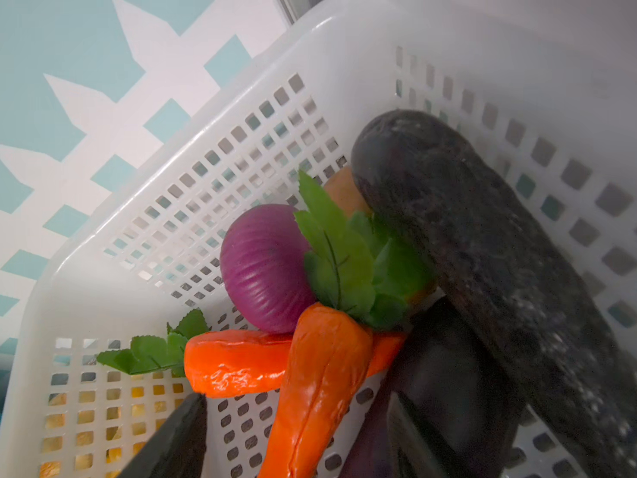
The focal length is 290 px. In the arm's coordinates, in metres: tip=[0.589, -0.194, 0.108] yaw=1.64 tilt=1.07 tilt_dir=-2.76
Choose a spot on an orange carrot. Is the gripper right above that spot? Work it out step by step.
Orange carrot: pixel (320, 358)
Where the gripper would land: (326, 414)
Offset right in the picture ~ 0.002 m
Offset up in the picture ~ 0.019 m
Picture right, in the arm's axes = (cos(yaw), sin(yaw)) = (cos(1.64), sin(1.64)) = (-0.069, 0.998)
Picture up, in the arm's axes = (-sin(yaw), cos(yaw)) = (-0.998, -0.069)
Move = offset right * picture right + offset up * picture up = 0.002 * (-0.069, 0.998) + 0.019 * (-0.998, -0.069) = (-0.019, 0.001) m
Goal = tip + move = (0.589, -0.194) + (-0.019, 0.001) = (0.570, -0.193) m
Length of the move = sqrt((-0.019)**2 + 0.001**2) = 0.019 m
Lined up (within 0.02 m)? 0.019 < 0.02, so yes
